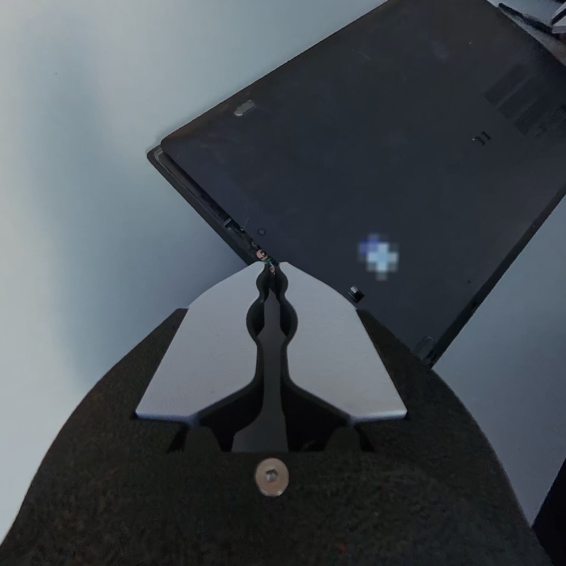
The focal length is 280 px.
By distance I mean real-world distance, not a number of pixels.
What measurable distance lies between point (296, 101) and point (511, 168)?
165 mm

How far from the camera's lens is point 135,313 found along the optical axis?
0.502 ft

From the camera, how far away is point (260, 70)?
21.1 centimetres

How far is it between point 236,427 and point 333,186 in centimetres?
15.3

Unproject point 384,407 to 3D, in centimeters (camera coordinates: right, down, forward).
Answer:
(2.4, 2.9, 6.5)

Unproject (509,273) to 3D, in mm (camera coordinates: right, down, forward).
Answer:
(166, -7, 208)

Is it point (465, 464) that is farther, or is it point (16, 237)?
point (16, 237)

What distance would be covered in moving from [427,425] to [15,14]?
1.061 ft

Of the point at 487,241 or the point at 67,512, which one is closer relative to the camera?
the point at 67,512

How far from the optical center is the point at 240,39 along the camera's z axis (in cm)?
21.5

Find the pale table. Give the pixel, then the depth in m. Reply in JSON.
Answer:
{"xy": [52, 135], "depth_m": 0.168}

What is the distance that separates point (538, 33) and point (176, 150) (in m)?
0.378

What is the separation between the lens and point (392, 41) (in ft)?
0.721

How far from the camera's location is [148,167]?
17.5 cm

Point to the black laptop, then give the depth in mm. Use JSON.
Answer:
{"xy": [391, 156], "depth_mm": 193}

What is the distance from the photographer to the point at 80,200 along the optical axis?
162mm

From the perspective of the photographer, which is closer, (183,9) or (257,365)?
(257,365)

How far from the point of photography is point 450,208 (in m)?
0.191

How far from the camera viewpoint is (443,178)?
0.196 m
